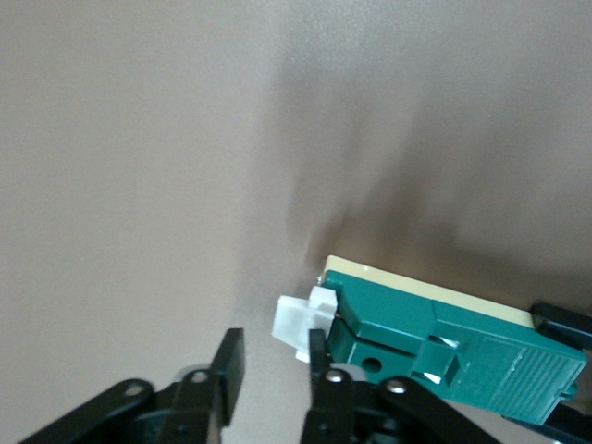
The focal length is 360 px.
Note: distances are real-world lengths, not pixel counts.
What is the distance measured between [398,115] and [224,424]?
0.141 m

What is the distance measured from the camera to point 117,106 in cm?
17.7

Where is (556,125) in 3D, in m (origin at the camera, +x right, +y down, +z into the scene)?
(0.106, -0.040, 0.146)

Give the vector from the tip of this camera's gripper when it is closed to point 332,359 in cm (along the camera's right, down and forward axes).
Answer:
(2.6, 0.0, -0.7)

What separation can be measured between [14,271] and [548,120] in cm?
30.6

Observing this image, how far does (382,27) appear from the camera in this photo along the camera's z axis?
145 millimetres

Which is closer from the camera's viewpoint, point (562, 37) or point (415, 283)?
point (562, 37)

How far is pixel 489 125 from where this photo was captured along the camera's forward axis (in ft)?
0.492

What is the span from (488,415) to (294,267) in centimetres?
14.0

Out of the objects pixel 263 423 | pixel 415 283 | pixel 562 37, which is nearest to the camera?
pixel 562 37

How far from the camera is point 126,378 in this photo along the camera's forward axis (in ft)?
0.795

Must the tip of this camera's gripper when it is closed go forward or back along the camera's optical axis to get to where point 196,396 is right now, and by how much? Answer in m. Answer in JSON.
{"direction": "back", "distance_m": 0.056}

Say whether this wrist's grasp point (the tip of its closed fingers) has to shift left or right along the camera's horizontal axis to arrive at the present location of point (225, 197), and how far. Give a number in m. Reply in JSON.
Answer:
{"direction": "left", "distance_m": 0.026}

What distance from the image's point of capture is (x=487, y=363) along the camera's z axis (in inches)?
6.15

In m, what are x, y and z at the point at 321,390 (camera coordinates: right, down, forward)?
(0.007, 0.052, 0.110)

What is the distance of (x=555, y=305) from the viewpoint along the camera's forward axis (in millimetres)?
169

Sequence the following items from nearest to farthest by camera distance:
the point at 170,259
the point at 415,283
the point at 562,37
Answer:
the point at 562,37, the point at 415,283, the point at 170,259

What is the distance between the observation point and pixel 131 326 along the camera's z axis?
22.5 cm

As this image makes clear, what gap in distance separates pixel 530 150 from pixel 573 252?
5.3 centimetres

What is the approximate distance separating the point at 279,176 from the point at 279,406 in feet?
0.487

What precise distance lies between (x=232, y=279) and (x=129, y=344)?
92 millimetres

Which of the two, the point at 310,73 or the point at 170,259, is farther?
the point at 170,259

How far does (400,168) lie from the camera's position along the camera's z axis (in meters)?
0.163

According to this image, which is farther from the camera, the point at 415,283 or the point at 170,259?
the point at 170,259

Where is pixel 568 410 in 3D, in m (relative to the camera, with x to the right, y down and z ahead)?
(0.134, 0.093, 0.176)

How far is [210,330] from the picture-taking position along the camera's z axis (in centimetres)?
21.4

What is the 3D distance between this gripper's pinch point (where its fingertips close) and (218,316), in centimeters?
5.8
